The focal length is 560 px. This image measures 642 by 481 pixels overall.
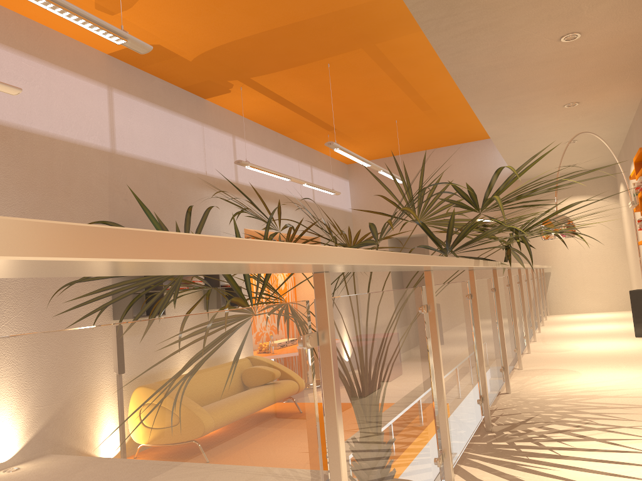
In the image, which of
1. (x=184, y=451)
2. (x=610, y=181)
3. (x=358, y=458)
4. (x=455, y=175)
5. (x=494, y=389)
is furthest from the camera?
(x=455, y=175)

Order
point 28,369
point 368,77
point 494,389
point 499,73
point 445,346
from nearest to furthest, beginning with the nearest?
point 28,369 < point 445,346 < point 494,389 < point 499,73 < point 368,77

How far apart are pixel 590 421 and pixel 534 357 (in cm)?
250

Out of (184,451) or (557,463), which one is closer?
(184,451)

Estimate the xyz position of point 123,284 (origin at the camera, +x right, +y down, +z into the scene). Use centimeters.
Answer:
(-99, 22, 277)

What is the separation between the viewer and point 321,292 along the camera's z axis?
1.22m

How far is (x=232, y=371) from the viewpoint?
0.92m

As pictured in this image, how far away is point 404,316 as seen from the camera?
1.87 metres

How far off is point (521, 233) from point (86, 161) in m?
4.27

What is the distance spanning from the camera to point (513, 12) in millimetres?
3799

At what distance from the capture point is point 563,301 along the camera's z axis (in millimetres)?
10229

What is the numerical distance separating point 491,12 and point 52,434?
3.90 meters

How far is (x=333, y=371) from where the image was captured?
3.93 ft

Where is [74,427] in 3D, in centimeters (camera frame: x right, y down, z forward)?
(-28, 21, 63)

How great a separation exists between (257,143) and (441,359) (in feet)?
22.8

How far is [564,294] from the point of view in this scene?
1024 cm

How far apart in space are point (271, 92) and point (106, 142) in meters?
2.48

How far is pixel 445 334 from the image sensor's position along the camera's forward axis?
7.86 ft

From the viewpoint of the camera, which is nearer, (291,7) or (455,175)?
(291,7)

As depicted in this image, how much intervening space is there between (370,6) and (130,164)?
9.80 feet

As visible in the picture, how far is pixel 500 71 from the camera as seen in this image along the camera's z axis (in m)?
4.88

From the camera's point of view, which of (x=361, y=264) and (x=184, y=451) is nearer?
(x=184, y=451)

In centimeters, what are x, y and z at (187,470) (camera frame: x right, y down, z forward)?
(-19, 33, 79)
